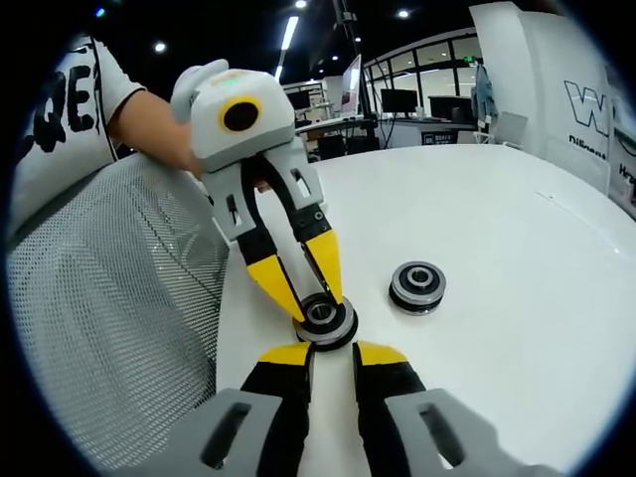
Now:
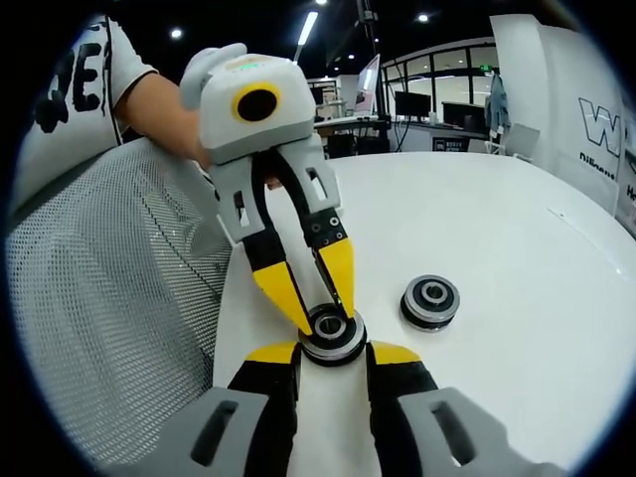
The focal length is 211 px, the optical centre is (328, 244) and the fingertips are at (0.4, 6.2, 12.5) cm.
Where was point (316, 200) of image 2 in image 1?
[301, 197]
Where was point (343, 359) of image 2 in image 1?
[334, 343]
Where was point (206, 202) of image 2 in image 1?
[201, 209]
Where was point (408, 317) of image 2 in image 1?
[396, 301]
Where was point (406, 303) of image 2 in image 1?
[394, 288]
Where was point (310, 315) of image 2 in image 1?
[303, 304]
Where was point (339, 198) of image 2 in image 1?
[322, 194]
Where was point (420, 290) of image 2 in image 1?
[406, 275]
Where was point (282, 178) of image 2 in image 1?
[270, 180]
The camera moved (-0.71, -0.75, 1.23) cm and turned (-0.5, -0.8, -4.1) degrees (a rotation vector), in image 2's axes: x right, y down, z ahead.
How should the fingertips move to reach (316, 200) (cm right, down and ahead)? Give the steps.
Match in image 1: (301, 197)
Lens distortion: small
Corrected for the turn = (301, 197) rotated by (0.5, 0.8, 4.1) degrees = (307, 193)
Disparity in x = 307 - 316 = -9 px, too small to triangulate
Estimated depth ≈ 13.0 cm
Right of the camera = (x - centre x) × depth / focal length = (316 - 328) × 13.0 / 211 = -0.7 cm
Down from the camera = (y - centre y) × depth / focal length = (200 - 244) × 13.0 / 211 = -2.7 cm
From the fingertips = (right, down, depth) - fingertips = (-0.7, -2.7, 13.0) - (0.4, 6.2, 12.5) = (-1.1, -8.9, 0.5) cm
Would closing now pinch that exact spot? no
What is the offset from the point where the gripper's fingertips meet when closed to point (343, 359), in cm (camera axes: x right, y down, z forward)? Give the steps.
Match in image 1: (334, 343)
Lens distortion: too large to triangulate
Estimated depth ≈ 11.3 cm
Right of the camera ≈ 0.9 cm
Down from the camera ≈ 6.9 cm
From the fingertips = (right, down, depth) - fingertips = (0.9, 6.9, 11.3) - (0.4, 6.2, 12.5) = (0.5, 0.7, -1.2) cm
Would closing now pinch that exact spot? yes
